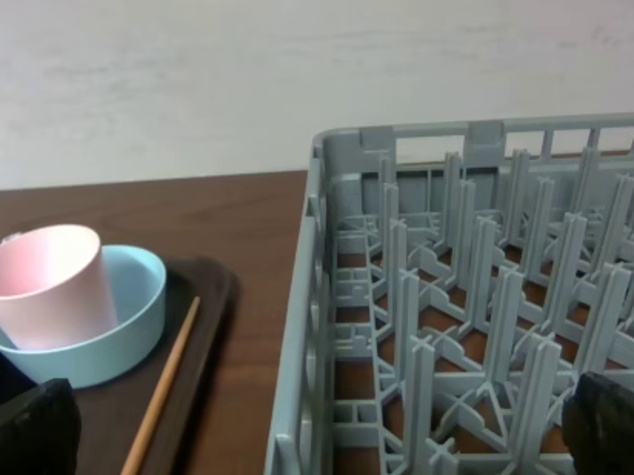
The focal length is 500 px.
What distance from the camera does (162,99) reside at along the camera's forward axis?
577mm

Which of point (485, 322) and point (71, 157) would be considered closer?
point (485, 322)

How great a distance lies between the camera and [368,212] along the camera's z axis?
0.468m

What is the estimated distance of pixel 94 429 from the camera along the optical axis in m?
0.295

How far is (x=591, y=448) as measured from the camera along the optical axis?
0.291 ft

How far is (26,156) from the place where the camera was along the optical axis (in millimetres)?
615

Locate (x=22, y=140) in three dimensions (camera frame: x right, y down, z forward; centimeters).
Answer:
(-36.1, -11.9, 60.6)

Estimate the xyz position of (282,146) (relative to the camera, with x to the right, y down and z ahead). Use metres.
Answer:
(-0.042, -0.110, 0.603)

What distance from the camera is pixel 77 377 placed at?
31.2 centimetres

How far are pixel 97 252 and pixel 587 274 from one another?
353 mm

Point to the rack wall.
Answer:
(311, 348)

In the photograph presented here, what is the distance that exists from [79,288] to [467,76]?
45.7 centimetres

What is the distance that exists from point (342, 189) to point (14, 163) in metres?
0.438

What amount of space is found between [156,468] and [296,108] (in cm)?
41.9

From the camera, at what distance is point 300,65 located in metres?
0.555

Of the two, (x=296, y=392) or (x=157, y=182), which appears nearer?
(x=296, y=392)

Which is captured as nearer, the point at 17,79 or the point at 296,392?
the point at 296,392

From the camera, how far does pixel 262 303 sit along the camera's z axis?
0.395 meters
